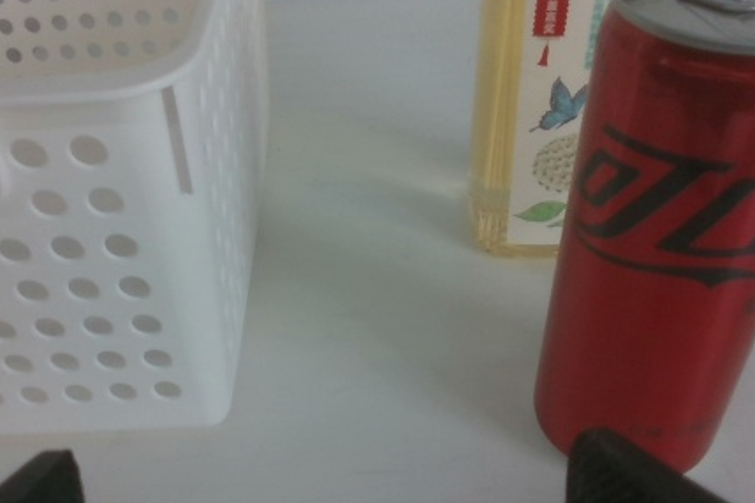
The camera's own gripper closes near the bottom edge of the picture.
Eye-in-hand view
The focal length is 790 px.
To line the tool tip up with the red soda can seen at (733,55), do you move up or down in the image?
up
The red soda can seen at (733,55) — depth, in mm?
160 mm
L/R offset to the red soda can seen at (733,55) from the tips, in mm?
right 81 mm
